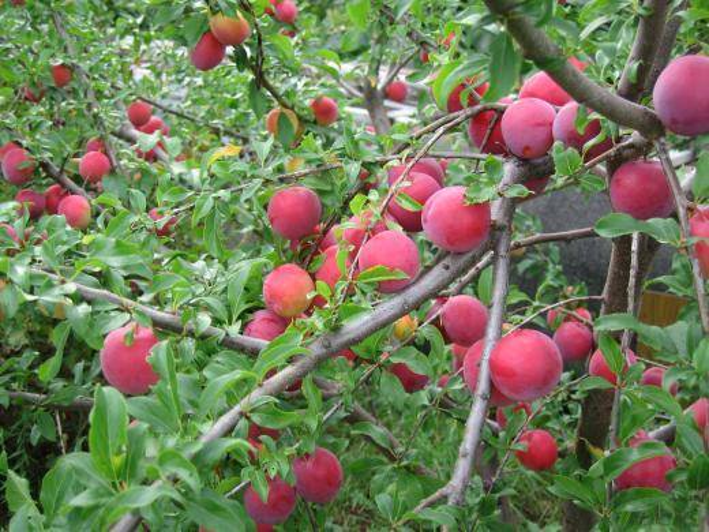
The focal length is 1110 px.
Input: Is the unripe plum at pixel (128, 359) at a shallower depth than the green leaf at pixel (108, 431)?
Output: No.
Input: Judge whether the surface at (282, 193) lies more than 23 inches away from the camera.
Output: Yes.
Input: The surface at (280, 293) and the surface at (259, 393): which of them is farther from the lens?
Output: As for the surface at (280, 293) and the surface at (259, 393), the farther away is the surface at (280, 293).
